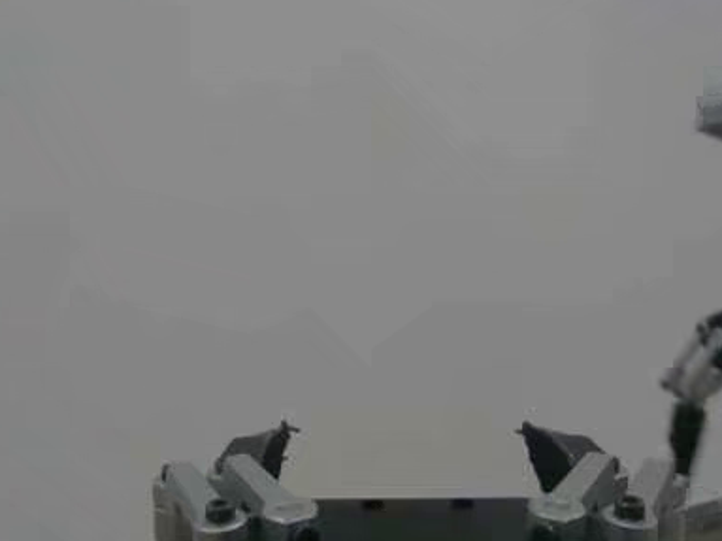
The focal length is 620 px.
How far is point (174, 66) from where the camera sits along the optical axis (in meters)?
0.59

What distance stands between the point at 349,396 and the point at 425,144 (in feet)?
0.82

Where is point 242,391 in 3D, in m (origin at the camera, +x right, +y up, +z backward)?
(-0.107, -0.109, -0.560)

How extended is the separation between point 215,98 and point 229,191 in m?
0.09

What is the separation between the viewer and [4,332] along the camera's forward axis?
0.56m

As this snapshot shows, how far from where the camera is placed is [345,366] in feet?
1.85

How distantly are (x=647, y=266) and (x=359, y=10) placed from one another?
382mm

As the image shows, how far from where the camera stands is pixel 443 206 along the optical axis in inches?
23.18

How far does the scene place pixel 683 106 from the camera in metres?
0.62

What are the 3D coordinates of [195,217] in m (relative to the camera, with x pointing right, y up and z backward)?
(-0.153, 0.048, -0.578)

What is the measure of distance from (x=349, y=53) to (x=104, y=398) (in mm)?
393

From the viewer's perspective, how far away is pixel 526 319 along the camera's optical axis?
1.976 feet

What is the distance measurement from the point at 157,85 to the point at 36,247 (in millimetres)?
185

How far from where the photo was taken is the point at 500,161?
0.59 meters

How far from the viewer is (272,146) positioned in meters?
0.59

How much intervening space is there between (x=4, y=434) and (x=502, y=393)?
0.46 meters

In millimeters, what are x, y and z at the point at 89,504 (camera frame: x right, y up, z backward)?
(-242, -208, -547)

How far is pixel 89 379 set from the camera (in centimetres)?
55.7
